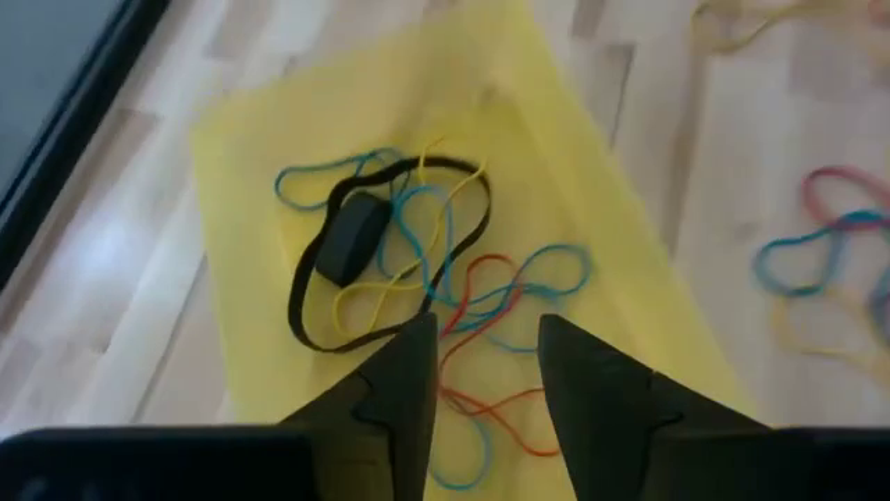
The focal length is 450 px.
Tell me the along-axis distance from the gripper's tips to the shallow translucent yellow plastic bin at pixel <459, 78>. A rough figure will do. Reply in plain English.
Approx. 20cm.
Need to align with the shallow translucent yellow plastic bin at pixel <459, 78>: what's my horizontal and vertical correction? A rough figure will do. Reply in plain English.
Just 0cm left and 6cm up.
